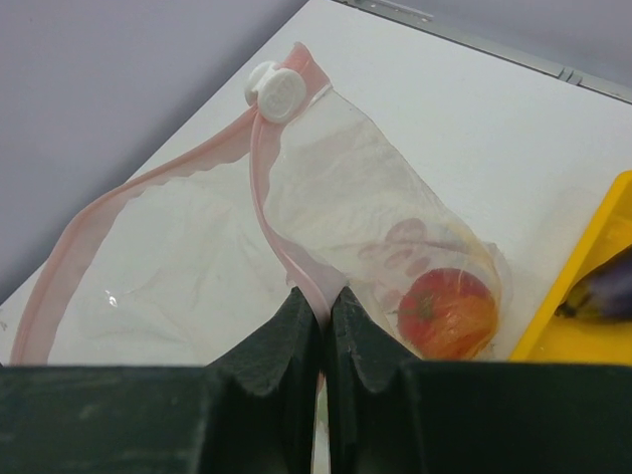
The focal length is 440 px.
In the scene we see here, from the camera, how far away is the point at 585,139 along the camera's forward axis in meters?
0.50

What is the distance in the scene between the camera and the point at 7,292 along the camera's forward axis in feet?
1.98

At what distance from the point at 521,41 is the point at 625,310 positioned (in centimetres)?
40.4

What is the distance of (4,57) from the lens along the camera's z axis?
0.46 meters

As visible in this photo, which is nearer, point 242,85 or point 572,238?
point 572,238

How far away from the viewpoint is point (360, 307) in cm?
11.4

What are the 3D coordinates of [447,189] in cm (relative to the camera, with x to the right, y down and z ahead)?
(15.5, -5.6, 50.8)

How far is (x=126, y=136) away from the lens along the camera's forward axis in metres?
0.62

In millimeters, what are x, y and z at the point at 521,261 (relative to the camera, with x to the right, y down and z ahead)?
(216, 26, 449)

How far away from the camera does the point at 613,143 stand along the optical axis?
487 millimetres

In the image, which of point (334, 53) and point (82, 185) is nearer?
point (82, 185)

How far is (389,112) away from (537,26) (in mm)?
222

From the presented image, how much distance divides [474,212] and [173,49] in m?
0.46

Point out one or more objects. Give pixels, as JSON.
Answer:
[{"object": "zipper", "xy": [263, 188]}, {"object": "white slider", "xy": [275, 89]}]

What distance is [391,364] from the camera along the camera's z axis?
0.08 meters

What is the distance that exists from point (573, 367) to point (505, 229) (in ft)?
1.56

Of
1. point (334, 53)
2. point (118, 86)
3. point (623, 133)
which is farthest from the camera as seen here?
point (334, 53)

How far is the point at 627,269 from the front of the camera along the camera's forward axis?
36.7 centimetres
